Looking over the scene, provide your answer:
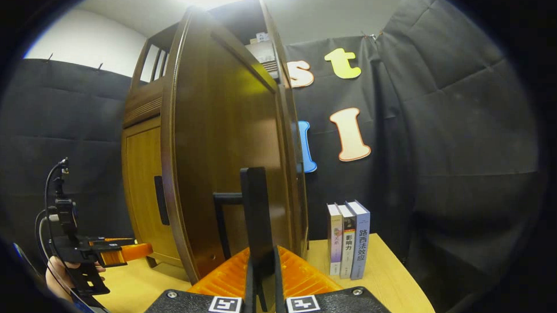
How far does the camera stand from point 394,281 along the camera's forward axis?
0.288m

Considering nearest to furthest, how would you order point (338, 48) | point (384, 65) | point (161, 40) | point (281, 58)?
point (281, 58), point (161, 40), point (384, 65), point (338, 48)

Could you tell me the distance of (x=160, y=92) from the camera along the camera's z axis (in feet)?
1.425

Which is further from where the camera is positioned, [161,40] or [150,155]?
[161,40]

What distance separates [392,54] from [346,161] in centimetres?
71.4

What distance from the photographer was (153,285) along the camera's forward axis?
328 millimetres

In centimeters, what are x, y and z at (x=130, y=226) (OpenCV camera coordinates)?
(-103.4, 55.0, 89.0)

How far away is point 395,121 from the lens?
0.721 meters

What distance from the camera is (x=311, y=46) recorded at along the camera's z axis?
1.000 meters

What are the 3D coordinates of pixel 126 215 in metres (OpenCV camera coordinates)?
(-1.057, 0.457, 0.889)

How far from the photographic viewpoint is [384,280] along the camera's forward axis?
1.024 ft

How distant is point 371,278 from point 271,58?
68.2cm

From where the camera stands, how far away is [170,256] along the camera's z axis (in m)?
0.407

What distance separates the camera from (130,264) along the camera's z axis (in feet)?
1.377

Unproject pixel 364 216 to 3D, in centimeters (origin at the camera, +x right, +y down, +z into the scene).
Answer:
(20.0, 15.1, 36.9)

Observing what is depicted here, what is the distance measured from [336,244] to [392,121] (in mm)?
669

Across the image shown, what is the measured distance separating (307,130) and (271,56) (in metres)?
0.586

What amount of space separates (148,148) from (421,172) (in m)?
0.998

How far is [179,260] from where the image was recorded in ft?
1.310

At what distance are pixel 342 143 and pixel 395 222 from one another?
0.527 meters

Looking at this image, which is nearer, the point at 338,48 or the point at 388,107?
the point at 388,107

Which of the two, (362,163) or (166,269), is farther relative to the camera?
(362,163)

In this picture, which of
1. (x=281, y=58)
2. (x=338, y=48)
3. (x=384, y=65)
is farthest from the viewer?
(x=338, y=48)
